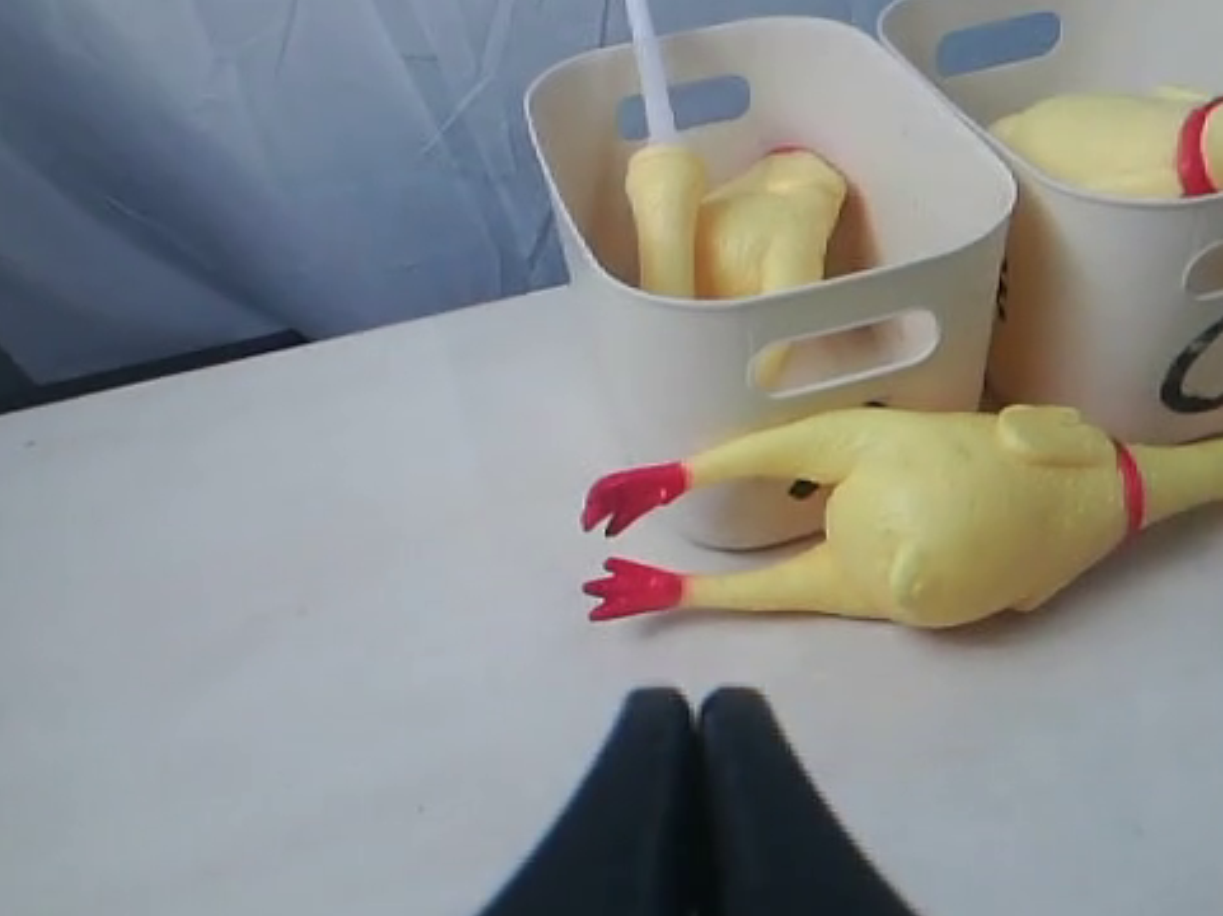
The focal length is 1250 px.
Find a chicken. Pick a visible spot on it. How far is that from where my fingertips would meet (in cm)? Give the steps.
Where the fingertips would meet: at (703, 775), depth ≈ 12.0 cm
Chicken: at (962, 517), depth ≈ 46.5 cm
Ahead = object depth − fingertip depth = 46.5 − 12.0 = 34.5 cm
Right of the fingertips ≈ 10.1 cm
Down from the fingertips ≈ -0.4 cm
Distance = √(ahead² + right² + down²) = √(34.5² + 10.1² + (-0.4)²) = 36.0 cm
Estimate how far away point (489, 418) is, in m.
0.66
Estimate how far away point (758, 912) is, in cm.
7.8
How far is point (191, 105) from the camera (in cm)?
81.2
